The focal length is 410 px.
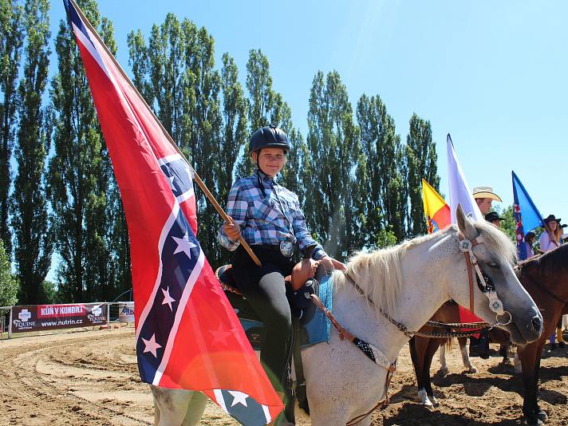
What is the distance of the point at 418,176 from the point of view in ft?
117

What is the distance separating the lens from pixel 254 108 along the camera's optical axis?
31858 mm

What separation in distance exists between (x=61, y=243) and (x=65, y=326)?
9.02 m

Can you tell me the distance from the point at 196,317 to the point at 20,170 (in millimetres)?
28231

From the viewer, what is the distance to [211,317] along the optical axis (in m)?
2.64

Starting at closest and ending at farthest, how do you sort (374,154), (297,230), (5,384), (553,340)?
1. (297,230)
2. (5,384)
3. (553,340)
4. (374,154)

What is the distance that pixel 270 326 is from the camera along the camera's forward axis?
2.96 m

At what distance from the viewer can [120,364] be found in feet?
34.4

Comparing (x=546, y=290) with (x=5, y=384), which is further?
(x=5, y=384)

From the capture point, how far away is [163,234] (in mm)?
2755

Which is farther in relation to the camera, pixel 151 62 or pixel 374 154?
pixel 374 154

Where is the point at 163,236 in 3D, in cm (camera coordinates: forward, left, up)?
(275, 81, -16)

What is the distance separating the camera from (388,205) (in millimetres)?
34729

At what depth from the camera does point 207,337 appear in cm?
261

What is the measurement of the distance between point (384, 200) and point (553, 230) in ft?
81.3

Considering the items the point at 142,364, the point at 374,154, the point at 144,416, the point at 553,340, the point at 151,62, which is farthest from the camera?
the point at 374,154

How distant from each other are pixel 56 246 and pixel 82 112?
29.5 ft

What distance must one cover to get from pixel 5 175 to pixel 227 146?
46.7 ft

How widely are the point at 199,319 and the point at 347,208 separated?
31578 millimetres

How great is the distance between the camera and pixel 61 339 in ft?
51.8

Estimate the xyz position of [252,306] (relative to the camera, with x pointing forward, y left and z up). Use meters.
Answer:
(3.15, 0.24, -0.72)

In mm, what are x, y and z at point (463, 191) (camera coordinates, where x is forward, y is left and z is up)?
(6537, -2897, 340)

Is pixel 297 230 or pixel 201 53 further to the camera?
pixel 201 53
